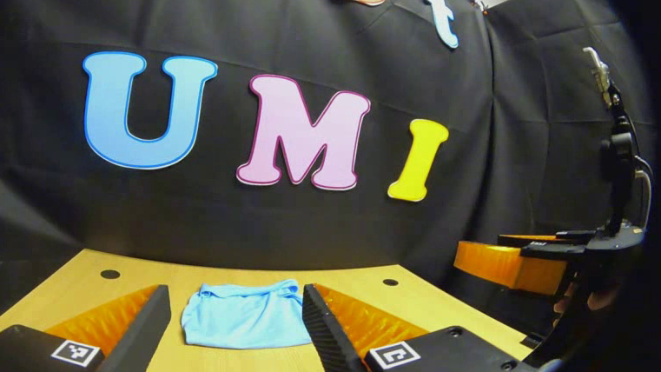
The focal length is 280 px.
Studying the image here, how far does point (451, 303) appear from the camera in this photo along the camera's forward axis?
0.68 metres

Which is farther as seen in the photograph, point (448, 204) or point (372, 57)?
point (448, 204)

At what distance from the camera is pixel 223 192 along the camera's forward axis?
630 millimetres

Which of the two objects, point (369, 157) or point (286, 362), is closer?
point (286, 362)

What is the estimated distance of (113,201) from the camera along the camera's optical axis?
1.703ft

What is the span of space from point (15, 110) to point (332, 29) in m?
0.88

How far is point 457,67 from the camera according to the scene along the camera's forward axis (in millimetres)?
860

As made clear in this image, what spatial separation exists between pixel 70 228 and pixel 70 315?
1.122 ft

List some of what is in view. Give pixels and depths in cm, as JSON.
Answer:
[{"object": "black cloth wall", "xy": [223, 227], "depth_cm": 66.9}, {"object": "folded shirt", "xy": [246, 315], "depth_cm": 52.3}]

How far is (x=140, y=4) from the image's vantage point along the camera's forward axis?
0.41 metres

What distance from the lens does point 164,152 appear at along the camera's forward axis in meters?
0.53

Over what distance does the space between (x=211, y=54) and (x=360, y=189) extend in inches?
22.11

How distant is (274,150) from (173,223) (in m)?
0.33

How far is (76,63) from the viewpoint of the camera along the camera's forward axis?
0.37 meters

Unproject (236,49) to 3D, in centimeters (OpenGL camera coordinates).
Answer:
(-19.9, 36.2, -55.0)

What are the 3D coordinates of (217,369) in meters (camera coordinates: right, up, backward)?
(-0.145, -0.346, -0.332)

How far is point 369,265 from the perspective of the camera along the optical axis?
0.91m

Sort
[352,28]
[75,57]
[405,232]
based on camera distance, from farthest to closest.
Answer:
[405,232] → [352,28] → [75,57]
